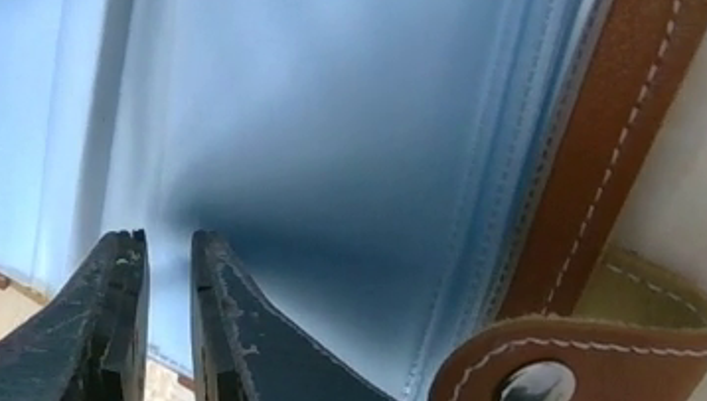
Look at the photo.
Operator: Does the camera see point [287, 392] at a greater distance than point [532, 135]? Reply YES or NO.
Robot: NO.
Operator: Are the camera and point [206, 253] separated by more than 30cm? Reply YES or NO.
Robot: NO.
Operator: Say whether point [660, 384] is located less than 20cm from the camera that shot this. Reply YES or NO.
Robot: YES.
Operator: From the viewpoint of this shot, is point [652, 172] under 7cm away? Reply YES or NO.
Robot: NO.
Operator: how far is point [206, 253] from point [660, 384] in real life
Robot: Best guess: 6.2cm.
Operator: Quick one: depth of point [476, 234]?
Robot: The depth is 12.7cm.
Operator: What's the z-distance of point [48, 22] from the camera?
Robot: Point [48, 22] sits about 14.3cm away.
